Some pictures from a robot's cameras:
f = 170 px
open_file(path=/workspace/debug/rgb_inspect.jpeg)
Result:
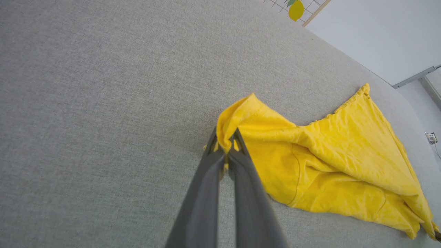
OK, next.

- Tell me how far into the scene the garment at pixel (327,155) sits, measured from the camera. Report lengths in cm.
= 21
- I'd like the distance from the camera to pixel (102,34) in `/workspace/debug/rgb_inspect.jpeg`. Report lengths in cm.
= 18
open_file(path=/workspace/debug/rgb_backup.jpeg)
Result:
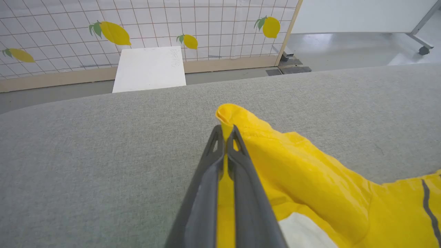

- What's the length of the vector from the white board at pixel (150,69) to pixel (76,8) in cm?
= 28
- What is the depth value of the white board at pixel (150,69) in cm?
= 59
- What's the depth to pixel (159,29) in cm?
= 61
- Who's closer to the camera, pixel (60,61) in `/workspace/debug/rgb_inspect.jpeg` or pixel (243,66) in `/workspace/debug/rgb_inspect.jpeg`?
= pixel (60,61) in `/workspace/debug/rgb_inspect.jpeg`
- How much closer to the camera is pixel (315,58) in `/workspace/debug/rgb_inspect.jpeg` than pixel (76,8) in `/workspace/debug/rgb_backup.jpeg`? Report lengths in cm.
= 15
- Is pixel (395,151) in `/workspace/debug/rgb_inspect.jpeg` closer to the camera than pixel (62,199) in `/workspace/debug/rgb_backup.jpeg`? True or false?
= False
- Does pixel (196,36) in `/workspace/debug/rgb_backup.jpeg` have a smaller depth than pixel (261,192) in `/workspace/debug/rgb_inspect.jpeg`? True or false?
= False
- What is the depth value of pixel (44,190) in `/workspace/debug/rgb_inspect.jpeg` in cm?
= 12
